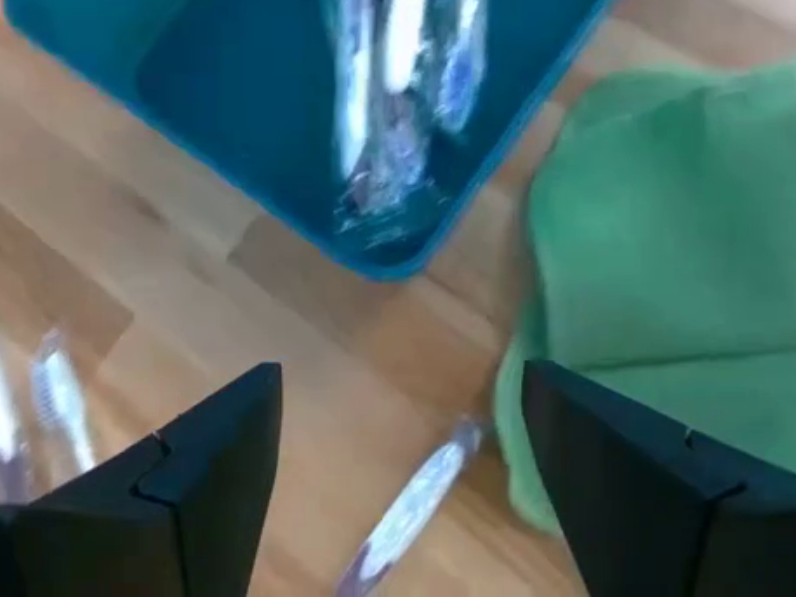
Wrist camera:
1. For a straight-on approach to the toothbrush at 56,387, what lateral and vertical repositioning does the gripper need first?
5.4 inches to the left and 2.6 inches down, then it's aligned.
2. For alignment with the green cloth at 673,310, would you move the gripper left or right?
Easy: right.
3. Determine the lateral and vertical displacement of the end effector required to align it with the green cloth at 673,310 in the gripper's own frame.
In the gripper's frame, pointing the fingers straight at the green cloth at 673,310 calls for a shift of 3.9 inches to the right and 0.8 inches down.
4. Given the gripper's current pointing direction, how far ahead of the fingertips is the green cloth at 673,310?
I'd say 3.3 inches.
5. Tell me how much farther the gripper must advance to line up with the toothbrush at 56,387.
Roughly 4.2 inches ahead of the tips.
